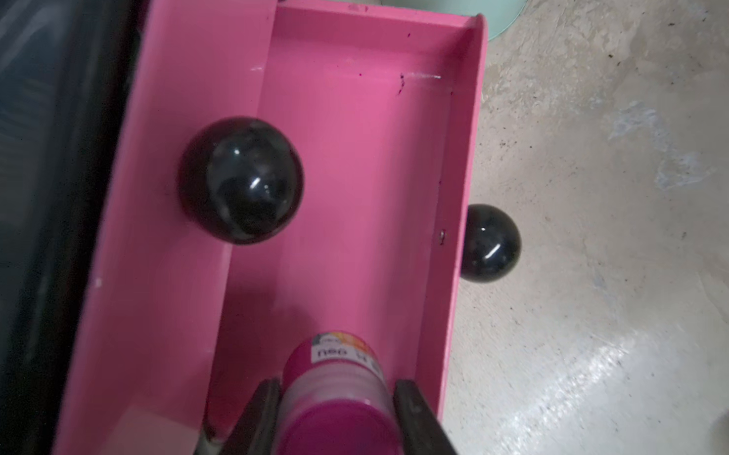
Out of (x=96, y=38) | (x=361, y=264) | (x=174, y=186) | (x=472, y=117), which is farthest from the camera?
(x=361, y=264)

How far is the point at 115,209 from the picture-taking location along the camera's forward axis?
5.8 cm

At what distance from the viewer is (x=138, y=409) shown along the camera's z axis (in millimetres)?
75

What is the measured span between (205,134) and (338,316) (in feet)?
0.310

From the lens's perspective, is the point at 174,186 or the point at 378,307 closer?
the point at 174,186

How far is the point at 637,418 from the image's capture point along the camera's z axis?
8.11 inches

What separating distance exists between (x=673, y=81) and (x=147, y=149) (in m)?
0.290

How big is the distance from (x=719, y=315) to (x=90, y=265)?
0.962 feet

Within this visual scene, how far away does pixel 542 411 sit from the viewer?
21.1 cm

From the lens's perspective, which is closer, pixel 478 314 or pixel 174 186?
pixel 174 186

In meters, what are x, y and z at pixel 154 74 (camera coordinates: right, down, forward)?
(-0.042, -0.028, 0.061)

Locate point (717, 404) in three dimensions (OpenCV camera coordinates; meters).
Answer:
(0.193, 0.091, 0.203)

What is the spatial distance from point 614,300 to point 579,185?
0.220ft

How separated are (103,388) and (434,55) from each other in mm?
152

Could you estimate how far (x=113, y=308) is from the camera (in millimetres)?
61

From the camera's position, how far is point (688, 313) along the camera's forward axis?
0.208 m

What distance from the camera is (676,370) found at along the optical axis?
20.6 cm

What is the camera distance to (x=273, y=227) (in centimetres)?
8.0

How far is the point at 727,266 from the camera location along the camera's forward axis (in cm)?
20.8

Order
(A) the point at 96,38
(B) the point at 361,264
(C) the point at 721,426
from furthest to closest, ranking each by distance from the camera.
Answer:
(C) the point at 721,426 → (B) the point at 361,264 → (A) the point at 96,38

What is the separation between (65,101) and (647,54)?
0.297 m

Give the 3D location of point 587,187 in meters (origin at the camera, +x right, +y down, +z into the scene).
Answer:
(0.138, -0.024, 0.217)

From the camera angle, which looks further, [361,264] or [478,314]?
[478,314]
